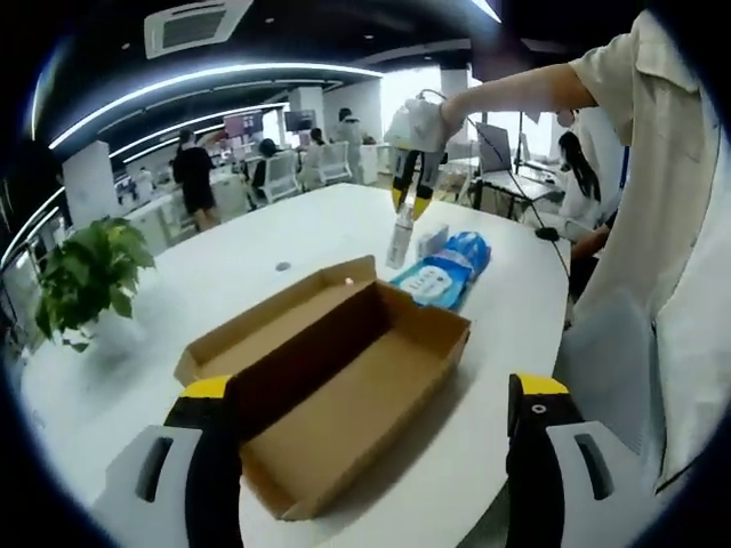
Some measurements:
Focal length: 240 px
What is the Euclidean distance between the spot at 465,349 and the spot at 340,87 in cm? Roughly is fine. Don't use digits.
seven hundred three centimetres

how far away is the spot at 398,267 from the spot at 305,127
Use cm. Roughly is fine. Don't use digits.
three hundred seventy-eight centimetres

What's farther from the viewpoint: the spot at 340,87 or the spot at 483,121?
the spot at 340,87

As seen in the photo, which lies farther from the camera: the spot at 291,380 or the spot at 465,349?
the spot at 465,349

How far into the scene is the spot at 398,267, counting from the camera in cm? Roughly is fine. Don't use digits.
forty-five centimetres

Work out how far the spot at 483,121 is from the spot at 504,178. Use cm. Roughly is fine. Don't use digits.
twenty-eight centimetres

i need the depth for the spot at 305,127
Use cm. Roughly is fine. Don't use digits.
three hundred twenty-three centimetres

